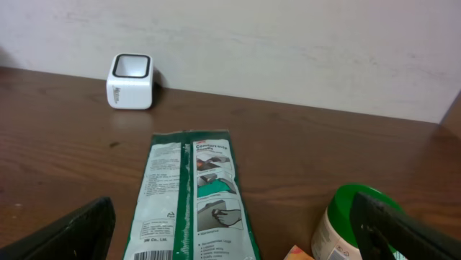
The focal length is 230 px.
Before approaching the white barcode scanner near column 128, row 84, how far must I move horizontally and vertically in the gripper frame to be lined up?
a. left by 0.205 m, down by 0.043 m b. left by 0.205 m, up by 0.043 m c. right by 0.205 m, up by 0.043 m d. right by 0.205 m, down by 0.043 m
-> a. left by 0.205 m, down by 0.043 m
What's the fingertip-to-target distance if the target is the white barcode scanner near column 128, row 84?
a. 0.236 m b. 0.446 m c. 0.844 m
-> b. 0.446 m
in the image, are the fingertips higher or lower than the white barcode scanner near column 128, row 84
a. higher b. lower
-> b. lower
